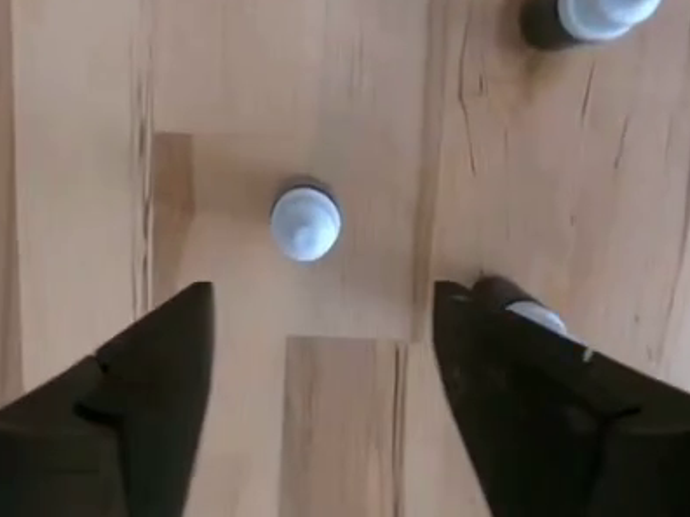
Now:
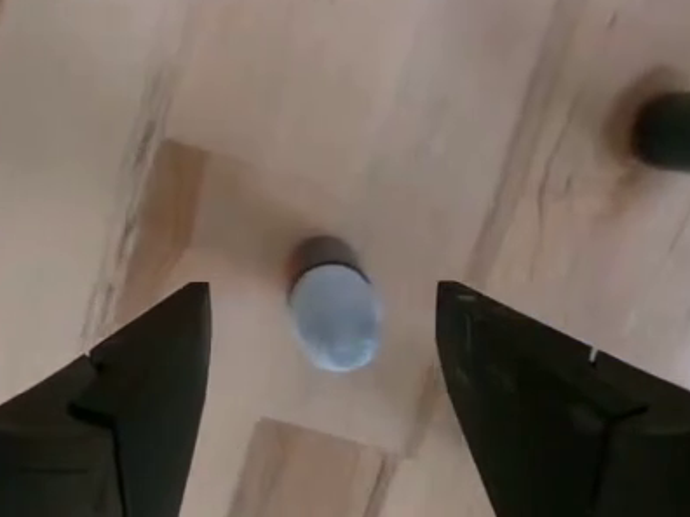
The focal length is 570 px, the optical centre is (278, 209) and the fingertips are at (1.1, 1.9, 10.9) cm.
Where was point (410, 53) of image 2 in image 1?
[325, 17]
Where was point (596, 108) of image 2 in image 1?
[488, 16]
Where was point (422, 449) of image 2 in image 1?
[425, 332]
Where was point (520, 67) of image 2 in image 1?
[417, 2]
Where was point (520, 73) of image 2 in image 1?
[417, 7]
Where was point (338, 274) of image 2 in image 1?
[305, 196]
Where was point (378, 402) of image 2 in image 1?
[380, 301]
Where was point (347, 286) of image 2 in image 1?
[315, 204]
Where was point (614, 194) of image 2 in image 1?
[522, 81]
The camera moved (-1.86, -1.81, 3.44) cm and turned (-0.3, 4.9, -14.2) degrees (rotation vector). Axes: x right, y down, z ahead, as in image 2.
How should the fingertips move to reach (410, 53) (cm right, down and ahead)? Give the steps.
In image 1: (325, 17)
Lens distortion: small
With the camera's turn undone = (325, 17) rotated by (0.3, -4.9, 14.2) degrees = (322, 26)
Shift in x = 322 - 410 = -88 px
Pixels from centre = 322 - 278 = 44 px
Depth = (focal length · move right - pixels from centre · move ahead) / shift = (570 · (-1.86) - 44 · 3.44) / (-88) = (-1060.2 - 151.36) / (-88) = -1211.56 / (-88) = 13.8 cm
Right of the camera = (x - centre x) · depth / focal length = (410 - 278) · 13.8 / 570 = 3.2 cm
Down from the camera = (y - centre y) · depth / focal length = (53 - 209) · 13.8 / 570 = -3.8 cm
From the fingertips = (right, down, depth) - fingertips = (3.2, -3.8, 13.8) - (1.1, 1.9, 10.9) = (2.1, -5.7, 2.9) cm
If I closed now, would that point be between the fingertips? no
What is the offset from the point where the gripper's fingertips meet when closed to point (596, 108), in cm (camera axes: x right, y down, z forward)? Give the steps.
In image 1: (488, 16)
Lens distortion: small
With the camera's turn undone = (488, 16) rotated by (0.3, -4.9, 14.2) degrees = (475, 68)
Shift in x = 475 - 596 = -121 px
Pixels from centre = 475 - 278 = 197 px
Depth = (focal length · move right - pixels from centre · move ahead) / shift = (570 · (-1.86) - 197 · 3.44) / (-121) = (-1060.2 - 677.68) / (-121) = -1737.88 / (-121) = 14.4 cm
Right of the camera = (x - centre x) · depth / focal length = (596 - 278) · 14.4 / 570 = 8.0 cm
Down from the camera = (y - centre y) · depth / focal length = (108 - 209) · 14.4 / 570 = -2.6 cm
From the fingertips = (right, down, depth) - fingertips = (8.0, -2.6, 14.4) - (1.1, 1.9, 10.9) = (6.9, -4.5, 3.5) cm
If I closed now, would that point be between the fingertips? no
